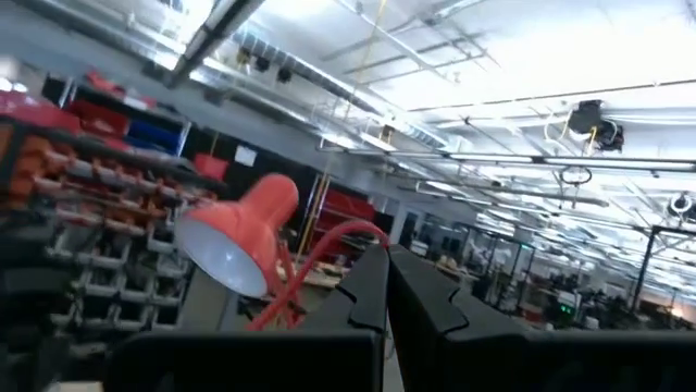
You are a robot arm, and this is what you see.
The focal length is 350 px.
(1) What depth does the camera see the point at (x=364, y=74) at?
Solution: Approx. 3.8 m
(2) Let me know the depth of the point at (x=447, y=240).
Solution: Approx. 5.5 m
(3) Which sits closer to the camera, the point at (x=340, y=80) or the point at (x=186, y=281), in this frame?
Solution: The point at (x=186, y=281)
